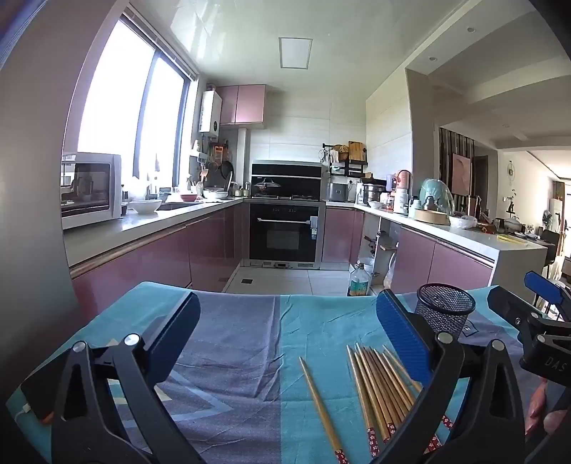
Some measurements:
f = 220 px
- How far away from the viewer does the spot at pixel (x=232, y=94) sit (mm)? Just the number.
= 2334
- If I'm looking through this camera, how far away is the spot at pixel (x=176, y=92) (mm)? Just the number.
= 1745
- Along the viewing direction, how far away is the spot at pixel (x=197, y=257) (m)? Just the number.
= 1.144
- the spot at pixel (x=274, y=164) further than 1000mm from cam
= Yes
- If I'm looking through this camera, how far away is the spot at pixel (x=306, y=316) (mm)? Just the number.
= 342
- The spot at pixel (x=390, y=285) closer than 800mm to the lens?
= No
